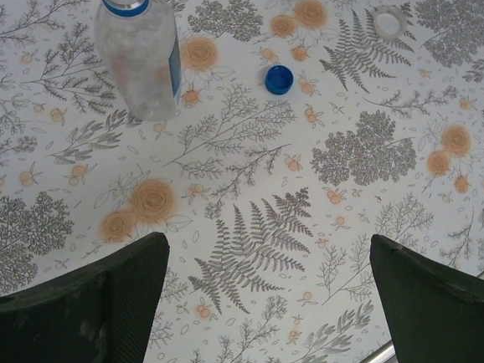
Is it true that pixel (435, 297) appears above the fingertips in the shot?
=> no
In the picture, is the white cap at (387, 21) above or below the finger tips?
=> above
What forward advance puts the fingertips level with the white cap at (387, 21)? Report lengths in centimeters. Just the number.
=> 35.9
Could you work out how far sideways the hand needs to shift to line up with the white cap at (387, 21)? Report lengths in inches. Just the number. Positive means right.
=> +5.9
